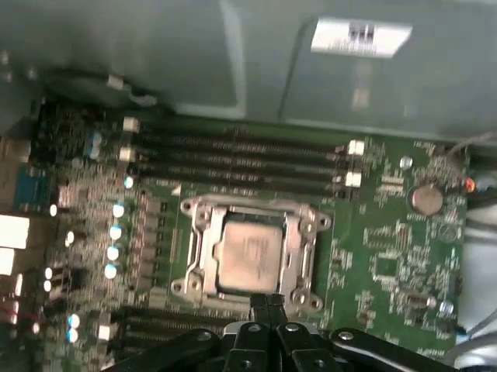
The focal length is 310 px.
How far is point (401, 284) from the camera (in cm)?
20.7
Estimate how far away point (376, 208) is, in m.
0.210
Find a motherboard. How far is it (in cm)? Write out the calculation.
Pixel: (187, 216)
Endpoints: (58, 237), (461, 261)
Size in the image = √((461 - 58)² + (261 - 237)²) = 404 px
Actual size ≈ 27.8 cm
Distance from the camera = focal length · actual size / size in the image = 310 · 27.8 / 404 = 21.3 cm
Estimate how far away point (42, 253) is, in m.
0.210
